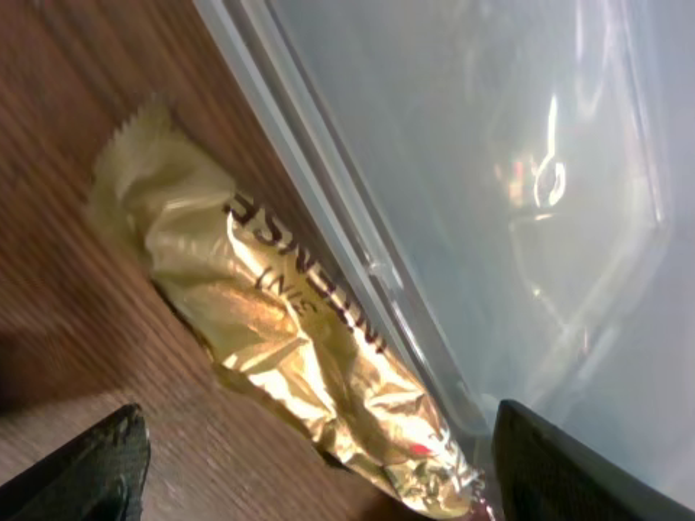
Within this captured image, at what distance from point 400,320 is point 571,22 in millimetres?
157

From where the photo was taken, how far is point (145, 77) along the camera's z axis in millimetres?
99

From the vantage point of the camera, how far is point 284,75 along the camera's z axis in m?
0.121

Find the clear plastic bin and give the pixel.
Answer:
[540, 188]

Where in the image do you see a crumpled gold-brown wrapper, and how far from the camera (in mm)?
[278,326], 110 mm

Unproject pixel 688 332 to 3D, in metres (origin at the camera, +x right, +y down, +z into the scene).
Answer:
(0.235, 0.050, 0.333)

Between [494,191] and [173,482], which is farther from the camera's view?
[494,191]

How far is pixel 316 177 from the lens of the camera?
0.131 m

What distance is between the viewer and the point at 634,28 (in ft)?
0.736

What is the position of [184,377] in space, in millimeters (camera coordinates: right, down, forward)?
(-40, 28, 112)

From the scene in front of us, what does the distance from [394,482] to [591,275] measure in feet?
0.551

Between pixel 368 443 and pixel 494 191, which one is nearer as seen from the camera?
pixel 368 443

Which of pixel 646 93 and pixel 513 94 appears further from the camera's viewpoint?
pixel 646 93

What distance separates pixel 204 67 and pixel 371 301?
0.082m

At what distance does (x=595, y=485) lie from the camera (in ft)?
0.210

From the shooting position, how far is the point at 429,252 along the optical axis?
0.164 meters

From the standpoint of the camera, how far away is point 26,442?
9.2 centimetres

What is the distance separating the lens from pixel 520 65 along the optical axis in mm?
188

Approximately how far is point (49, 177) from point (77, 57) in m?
0.025
